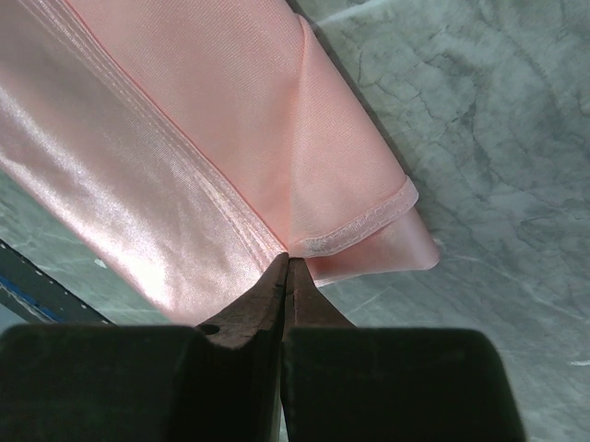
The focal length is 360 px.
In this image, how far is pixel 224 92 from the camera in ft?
0.399

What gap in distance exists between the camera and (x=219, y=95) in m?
0.123

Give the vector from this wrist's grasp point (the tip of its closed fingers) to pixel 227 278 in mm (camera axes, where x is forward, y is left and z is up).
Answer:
(33, 32, -11)

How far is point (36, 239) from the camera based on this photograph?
0.245m

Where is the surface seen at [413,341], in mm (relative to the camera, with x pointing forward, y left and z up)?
(33, -10, -11)

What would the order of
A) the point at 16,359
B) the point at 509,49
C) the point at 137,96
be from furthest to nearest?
1. the point at 137,96
2. the point at 509,49
3. the point at 16,359

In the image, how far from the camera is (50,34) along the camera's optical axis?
0.426 feet

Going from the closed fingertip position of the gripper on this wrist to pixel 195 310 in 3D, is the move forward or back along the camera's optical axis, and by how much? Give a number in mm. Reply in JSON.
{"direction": "forward", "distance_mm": 59}

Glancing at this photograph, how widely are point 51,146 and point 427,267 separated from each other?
6.75 inches

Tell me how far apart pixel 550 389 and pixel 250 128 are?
17.7 cm

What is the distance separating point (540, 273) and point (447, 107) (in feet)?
0.235

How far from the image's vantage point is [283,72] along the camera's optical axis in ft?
0.359

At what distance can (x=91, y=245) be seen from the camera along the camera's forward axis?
0.196m

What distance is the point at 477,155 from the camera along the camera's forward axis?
0.361 ft

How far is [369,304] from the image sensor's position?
0.170 m

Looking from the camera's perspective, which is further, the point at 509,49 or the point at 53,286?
the point at 53,286

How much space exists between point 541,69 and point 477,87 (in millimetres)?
15

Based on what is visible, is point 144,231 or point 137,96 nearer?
point 137,96

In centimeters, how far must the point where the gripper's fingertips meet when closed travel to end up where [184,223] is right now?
5.4

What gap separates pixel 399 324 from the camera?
0.172m

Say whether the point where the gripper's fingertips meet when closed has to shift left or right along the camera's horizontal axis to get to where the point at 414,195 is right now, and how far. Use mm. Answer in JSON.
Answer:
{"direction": "right", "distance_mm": 42}

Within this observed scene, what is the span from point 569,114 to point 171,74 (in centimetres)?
12.2

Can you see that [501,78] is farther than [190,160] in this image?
No

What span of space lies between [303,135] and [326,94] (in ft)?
0.051

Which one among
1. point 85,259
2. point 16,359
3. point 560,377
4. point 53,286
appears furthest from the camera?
point 53,286

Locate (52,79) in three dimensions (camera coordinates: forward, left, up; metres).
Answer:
(0.143, 0.100, 0.056)

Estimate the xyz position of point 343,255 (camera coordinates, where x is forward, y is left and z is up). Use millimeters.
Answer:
(133, -15, -13)
